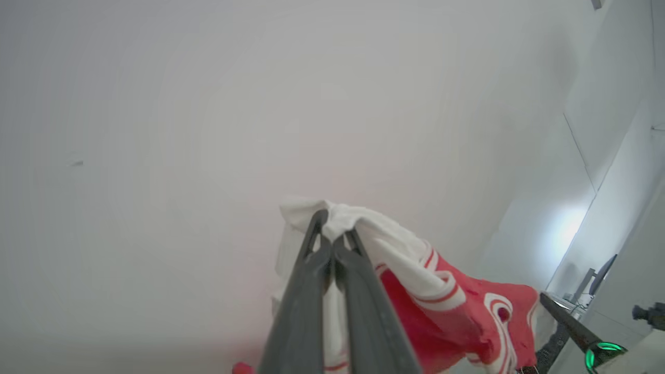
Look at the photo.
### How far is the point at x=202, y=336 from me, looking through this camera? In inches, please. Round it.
Approximately 12in

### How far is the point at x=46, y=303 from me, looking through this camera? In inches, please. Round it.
Approximately 8in

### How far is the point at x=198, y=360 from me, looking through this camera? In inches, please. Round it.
Approximately 12in

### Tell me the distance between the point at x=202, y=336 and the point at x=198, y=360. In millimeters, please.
Approximately 29mm

